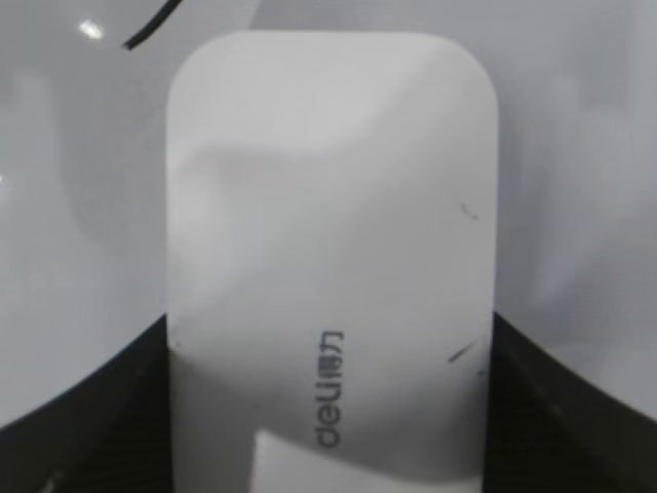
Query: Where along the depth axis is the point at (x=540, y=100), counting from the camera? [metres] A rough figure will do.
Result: 0.12 m
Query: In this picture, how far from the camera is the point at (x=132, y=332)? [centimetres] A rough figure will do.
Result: 13 cm
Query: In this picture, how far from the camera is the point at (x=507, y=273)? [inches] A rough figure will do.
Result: 5 in
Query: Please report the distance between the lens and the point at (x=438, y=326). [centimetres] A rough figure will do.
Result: 9 cm
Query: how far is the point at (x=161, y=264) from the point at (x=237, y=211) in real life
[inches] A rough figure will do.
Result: 2 in
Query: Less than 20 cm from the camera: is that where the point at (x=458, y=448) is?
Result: Yep
